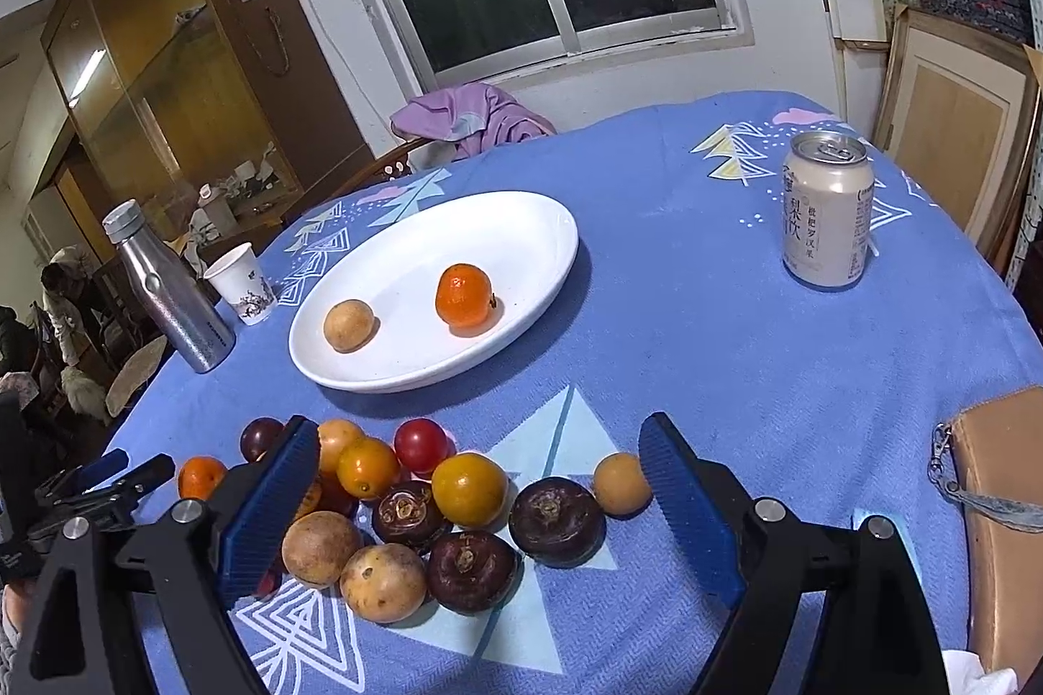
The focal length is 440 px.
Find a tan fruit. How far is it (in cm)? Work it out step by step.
Location: (348, 324)
Edges: (333, 305), (365, 345)
Size in pixels = √((365 − 333)² + (345 − 305)²) = 51 px
Physical size ≈ 4.3 cm
Distance = focal length × physical size / size in pixels = 440 × 4.3 / 51 = 37.1 cm
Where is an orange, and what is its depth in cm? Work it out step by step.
Location: (462, 295)
Edges: (465, 263), (465, 328)
Size in pixels = 328 − 263 = 65 px
Physical size ≈ 4.5 cm
Distance = focal length × physical size / size in pixels = 440 × 4.5 / 65 = 30.5 cm
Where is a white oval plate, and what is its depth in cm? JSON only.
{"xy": [478, 234], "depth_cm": 43.5}
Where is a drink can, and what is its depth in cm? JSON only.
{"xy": [828, 208], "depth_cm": 19.8}
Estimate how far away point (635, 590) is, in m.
0.153
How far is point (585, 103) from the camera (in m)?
1.296
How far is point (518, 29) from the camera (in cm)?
132.6
